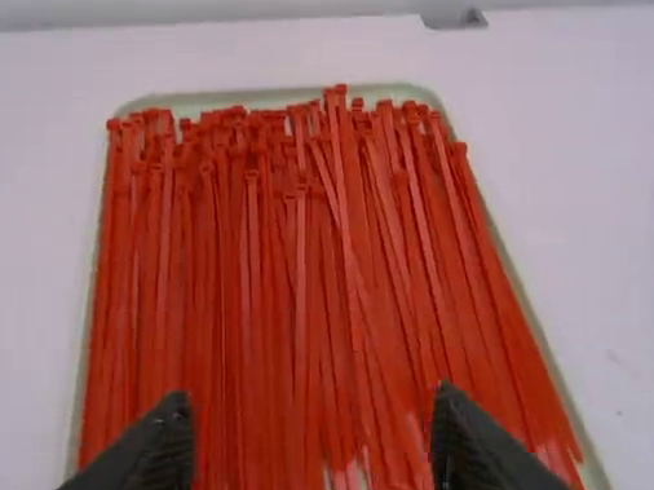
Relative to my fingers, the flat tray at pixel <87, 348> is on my left.
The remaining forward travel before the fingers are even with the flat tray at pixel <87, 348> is 15.2 centimetres.
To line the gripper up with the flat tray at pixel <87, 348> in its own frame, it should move 12.5 centimetres left and 11.0 centimetres down.
